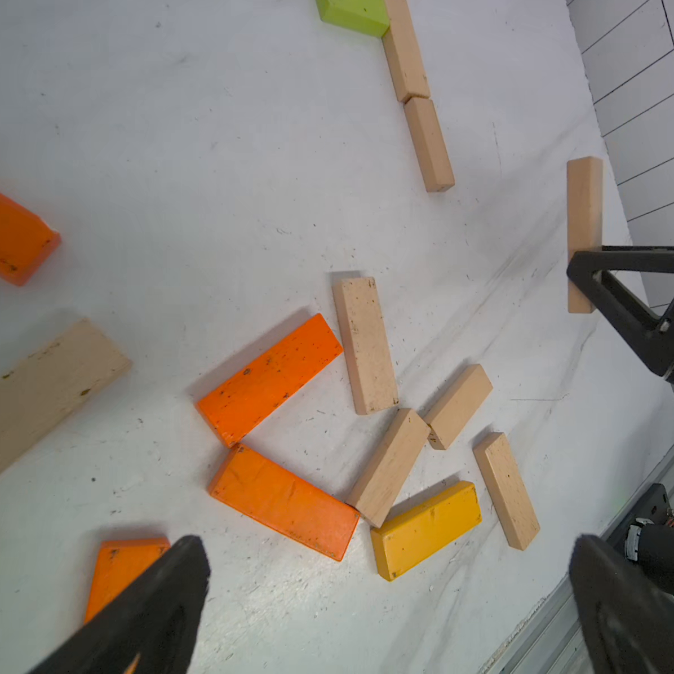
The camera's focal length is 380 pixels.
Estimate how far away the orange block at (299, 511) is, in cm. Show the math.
Actual size: about 9.0 cm
Edge pixels: (221, 467), (350, 540)
Size in the image = sqrt((350 - 221)^2 + (540 - 467)^2) = 148 px
Distance from the camera = focal length * actual size / size in the image = 380 * 9.0 / 148 = 23.1 cm
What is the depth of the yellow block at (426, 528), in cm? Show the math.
Actual size: about 3.4 cm
Edge pixels: (414, 507), (438, 550)
Size in the image = sqrt((438 - 414)^2 + (550 - 507)^2) = 49 px
Distance from the camera = focal length * actual size / size in the image = 380 * 3.4 / 49 = 26.4 cm
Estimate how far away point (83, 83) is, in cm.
20.5
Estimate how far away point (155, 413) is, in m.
0.201
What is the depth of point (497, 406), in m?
0.351
